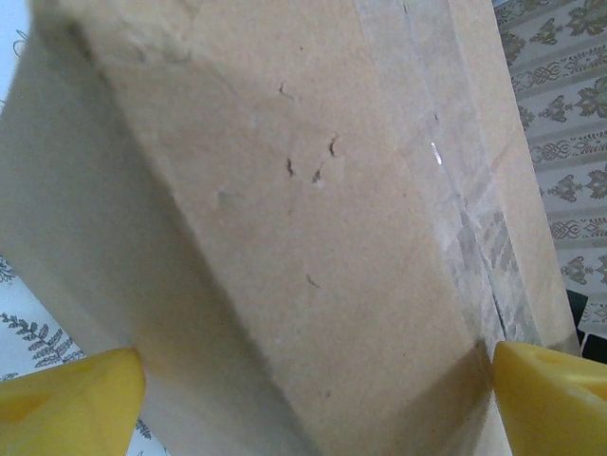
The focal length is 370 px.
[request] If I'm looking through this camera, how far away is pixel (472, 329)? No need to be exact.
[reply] 9cm.
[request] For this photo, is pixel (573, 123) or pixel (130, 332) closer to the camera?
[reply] Pixel (130, 332).
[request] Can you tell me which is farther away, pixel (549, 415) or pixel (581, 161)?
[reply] Pixel (581, 161).
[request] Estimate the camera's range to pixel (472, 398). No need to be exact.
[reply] 9cm.
